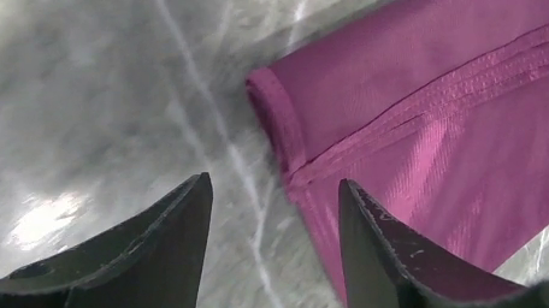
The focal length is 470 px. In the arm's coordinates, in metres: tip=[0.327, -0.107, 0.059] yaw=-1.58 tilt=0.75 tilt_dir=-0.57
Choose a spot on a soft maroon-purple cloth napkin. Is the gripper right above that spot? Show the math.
Soft maroon-purple cloth napkin: at (488, 96)
Spot straight below the gripper: (226, 148)
Error right in the picture ≈ 0.134 m
Error up in the picture ≈ 0.013 m
Picture right, in the arm's axes = (cos(yaw), sin(yaw)) = (cos(-1.58), sin(-1.58)) = (-0.009, -1.000)
Picture up, in the arm's axes = (-sin(yaw), cos(yaw)) = (1.000, -0.009)
Move = error right × picture right + error up × picture up = 0.134 × (-0.009, -1.000) + 0.013 × (1.000, -0.009) = (0.012, -0.134) m
Goal = tip + move = (0.327, -0.107) + (0.012, -0.134) = (0.339, -0.241) m
Length of the move = √(0.012² + (-0.134)²) = 0.135 m
Lined up (within 0.02 m)? 0.135 ≥ 0.02, so no
